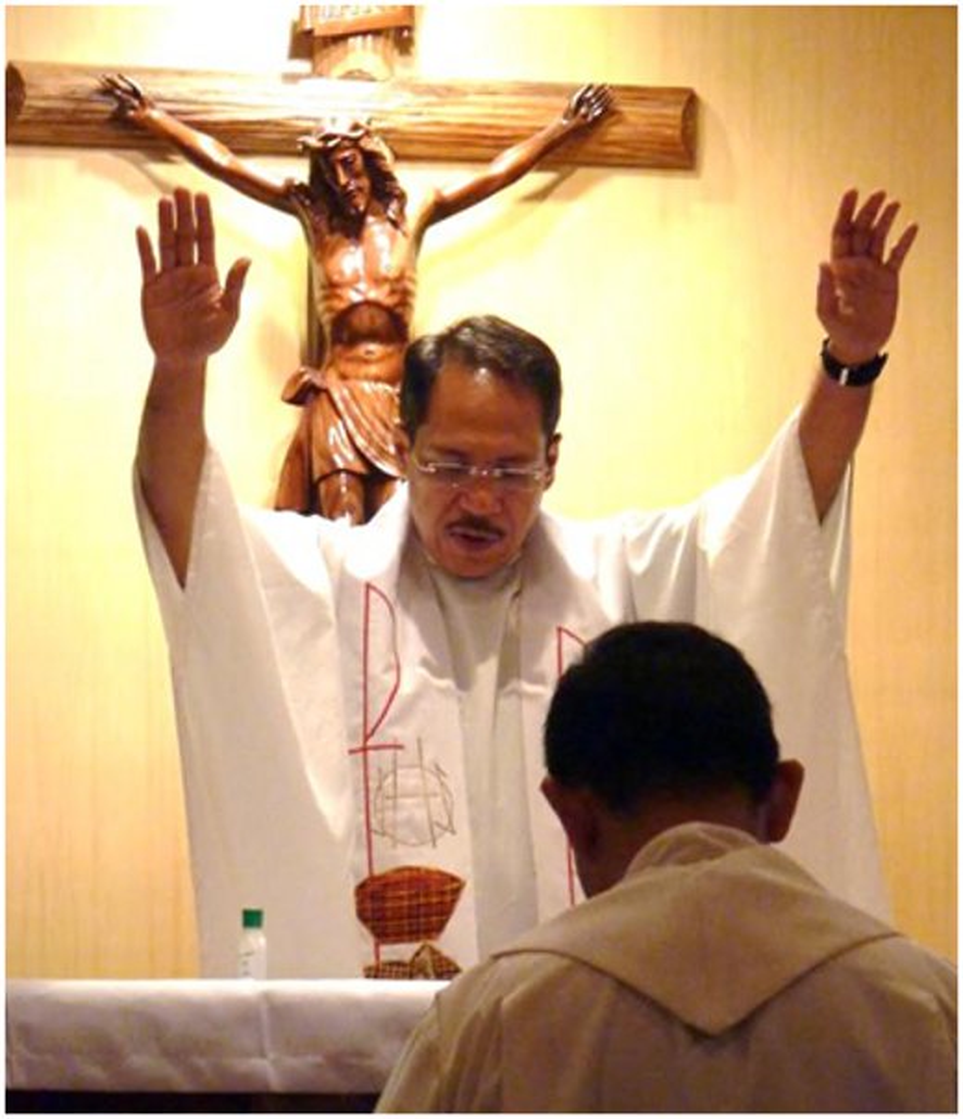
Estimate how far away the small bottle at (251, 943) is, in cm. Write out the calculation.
Edge pixels: (252, 907), (252, 979)
Real span: about 9.7 cm
Span in pixels = 979 - 907 = 72 px
Focal length: about 3910 px
Depth = focal length * real span / span in pixels = 3910 * 9.7 / 72 = 526.8 cm
